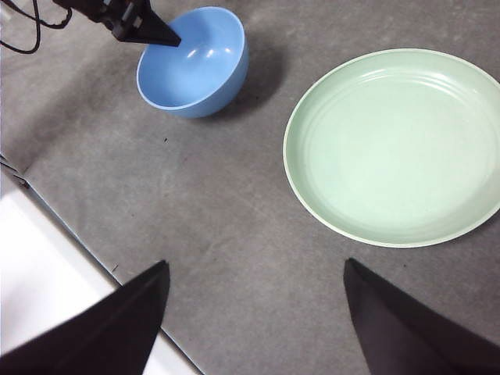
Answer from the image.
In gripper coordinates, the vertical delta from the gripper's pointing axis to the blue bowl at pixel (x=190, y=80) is 3.6 cm up.
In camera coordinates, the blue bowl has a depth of 44.3 cm.
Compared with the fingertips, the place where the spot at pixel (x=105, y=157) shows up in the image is higher.
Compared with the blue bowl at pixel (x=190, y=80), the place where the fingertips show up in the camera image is lower.
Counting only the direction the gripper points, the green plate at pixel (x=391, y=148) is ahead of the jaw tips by 22.3 cm.
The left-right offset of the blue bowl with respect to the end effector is 8.3 cm to the left.
